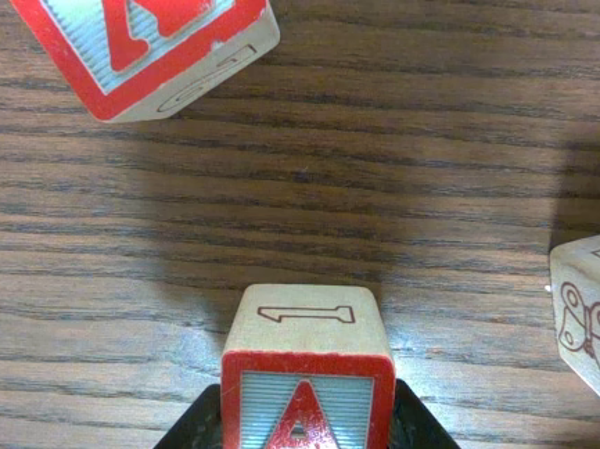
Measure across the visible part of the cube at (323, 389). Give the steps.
Real size: about 2.9 cm
Opposite edges: (222, 389), (394, 389)
Apparent size = 394 - 222 = 172 px
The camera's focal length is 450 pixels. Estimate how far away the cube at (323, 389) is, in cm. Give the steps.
Distance from the camera = focal length * real size / apparent size = 450 * 2.9 / 172 = 7.6 cm
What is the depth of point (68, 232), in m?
0.101
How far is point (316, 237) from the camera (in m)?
0.100
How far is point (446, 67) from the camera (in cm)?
8.9
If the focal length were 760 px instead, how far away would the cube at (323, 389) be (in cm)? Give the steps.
Distance from the camera = focal length * real size / apparent size = 760 * 2.9 / 172 = 12.8 cm
